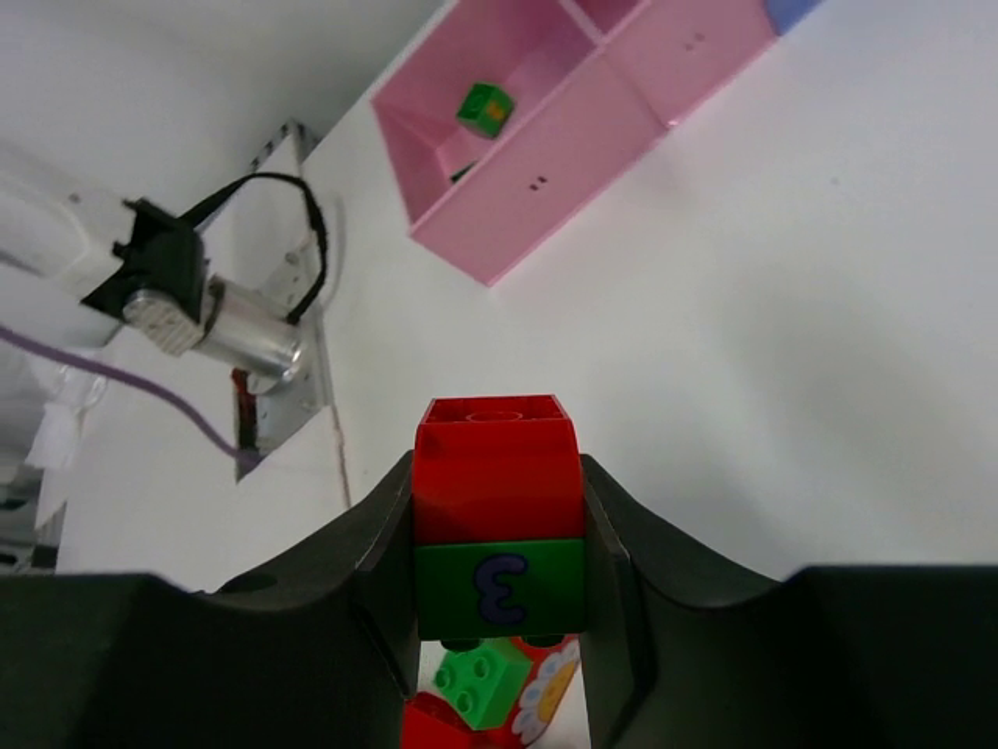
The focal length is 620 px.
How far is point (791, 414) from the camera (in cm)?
26.6
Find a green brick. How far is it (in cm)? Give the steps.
Location: (484, 679)
Endpoints: (442, 660), (516, 697)
Size in the image = √((516 - 442)² + (697 - 660)²) = 83 px
True size ≈ 3.5 cm
Distance from the camera = focal length · true size / size in the image = 620 · 3.5 / 83 = 26.1 cm
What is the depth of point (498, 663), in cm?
25.3
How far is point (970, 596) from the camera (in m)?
0.033
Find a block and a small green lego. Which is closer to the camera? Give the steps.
Block: at (496, 468), depth ≈ 11.4 cm
Small green lego: at (487, 108), depth ≈ 44.3 cm
Compare the depths: 11.4 < 44.3
Answer: block
